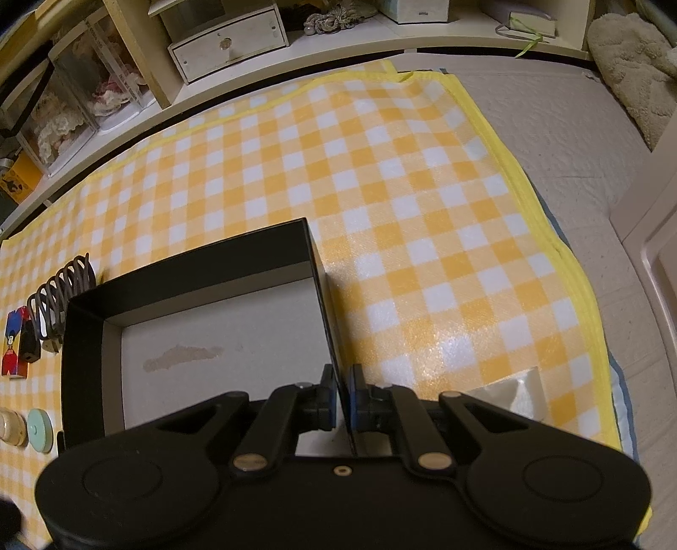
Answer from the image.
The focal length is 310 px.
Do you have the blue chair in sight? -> Nope.
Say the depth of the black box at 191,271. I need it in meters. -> 0.182 m.
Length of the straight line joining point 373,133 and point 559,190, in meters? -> 0.185 m.
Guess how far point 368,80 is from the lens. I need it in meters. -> 0.272 m.
